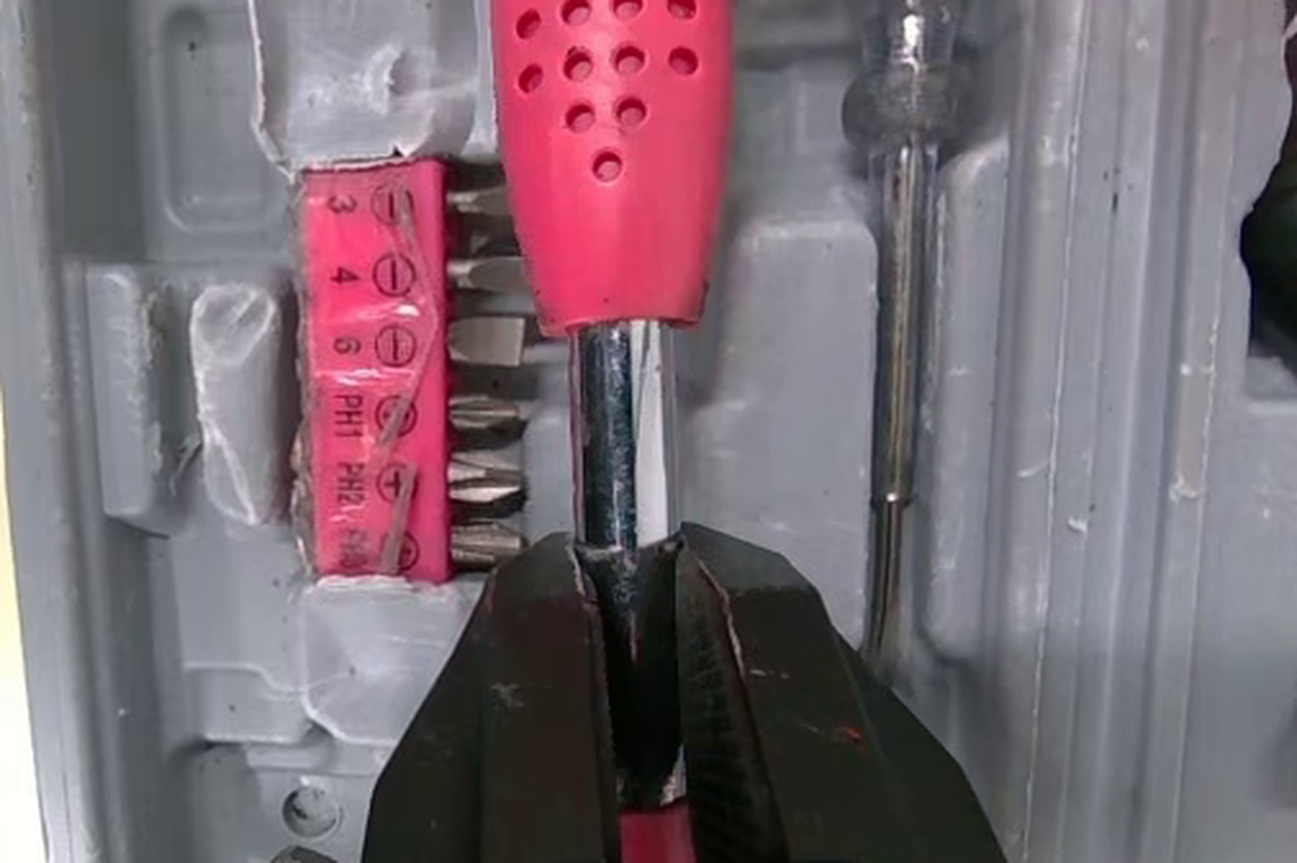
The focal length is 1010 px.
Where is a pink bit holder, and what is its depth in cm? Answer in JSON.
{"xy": [376, 378], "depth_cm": 10.6}
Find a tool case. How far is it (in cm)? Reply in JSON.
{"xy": [1151, 635], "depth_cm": 9.8}
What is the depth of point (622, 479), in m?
0.095
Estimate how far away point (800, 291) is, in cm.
10.2
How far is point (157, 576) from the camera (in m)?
0.117
